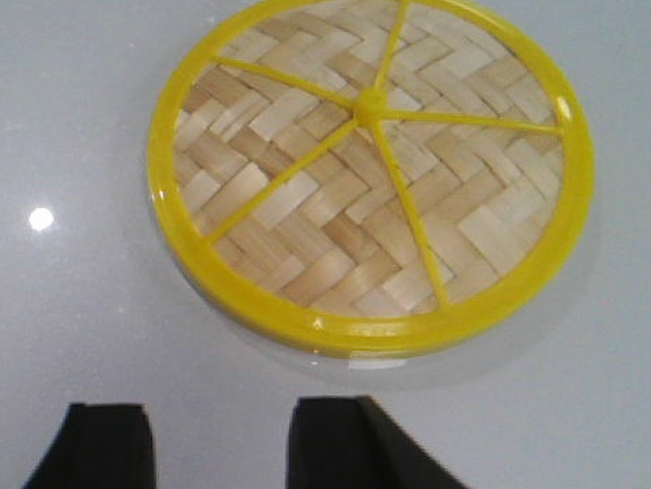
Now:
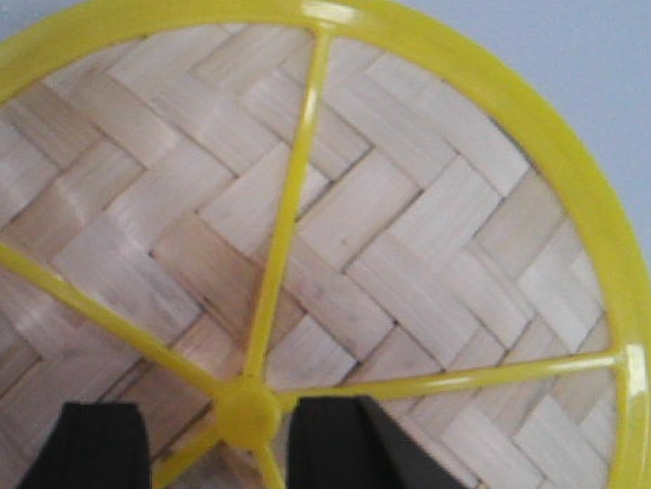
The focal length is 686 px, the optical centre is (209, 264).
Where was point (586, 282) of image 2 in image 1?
[541, 98]
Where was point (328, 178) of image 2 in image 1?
[407, 43]
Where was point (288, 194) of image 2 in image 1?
[388, 47]
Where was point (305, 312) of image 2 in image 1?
[396, 85]
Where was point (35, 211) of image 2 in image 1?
[270, 55]
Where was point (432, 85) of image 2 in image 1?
[458, 19]
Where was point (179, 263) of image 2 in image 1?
[337, 67]
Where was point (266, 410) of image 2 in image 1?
[378, 113]
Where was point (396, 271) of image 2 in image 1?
[441, 77]
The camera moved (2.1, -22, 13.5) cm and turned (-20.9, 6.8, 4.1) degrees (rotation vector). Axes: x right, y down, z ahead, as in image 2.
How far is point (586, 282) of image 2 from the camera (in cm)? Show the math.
Match in image 1: (541, 98)
Lens distortion: small
Corrected for the turn = (541, 98) rotated by (20.9, -6.8, -4.1) degrees = (470, -215)
Disparity in y = -215 − 282 = -497 px
Pixels from centre = -215 − 264 = -479 px
Depth = (focal length × move down − pixels from centre × move ahead) / disparity = (686 × (-22) − (-479) × 13.5) / (-497) = (-15092 − (-6466.5)) / (-497) = -8625.5 / (-497) = 17.4 cm
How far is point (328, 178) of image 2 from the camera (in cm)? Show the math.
Match in image 1: (407, 43)
Lens distortion: small
Corrected for the turn = (407, 43) rotated by (20.9, -6.8, -4.1) degrees = (325, -289)
Disparity in y = -289 − 178 = -467 px
Pixels from centre = -289 − 264 = -553 px
Depth = (focal length × move down − pixels from centre × move ahead) / disparity = (686 × (-22) − (-553) × 13.5) / (-467) = (-15092 − (-7465.5)) / (-467) = -7626.5 / (-467) = 16.3 cm
